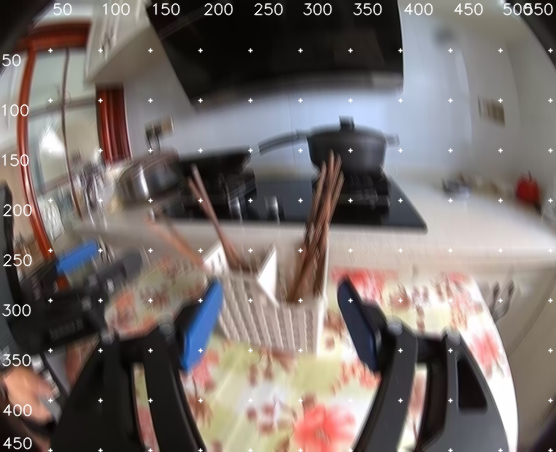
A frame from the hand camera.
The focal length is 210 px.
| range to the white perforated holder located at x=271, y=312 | 23.7 cm. |
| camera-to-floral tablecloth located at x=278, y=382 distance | 23.2 cm. |
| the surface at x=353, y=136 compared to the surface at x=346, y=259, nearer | The surface at x=346, y=259. |
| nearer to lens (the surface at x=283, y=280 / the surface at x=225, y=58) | The surface at x=283, y=280. |
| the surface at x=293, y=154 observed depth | 90.4 cm. |
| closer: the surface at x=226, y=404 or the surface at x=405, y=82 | The surface at x=226, y=404. |
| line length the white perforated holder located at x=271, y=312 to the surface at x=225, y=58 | 86.9 cm. |
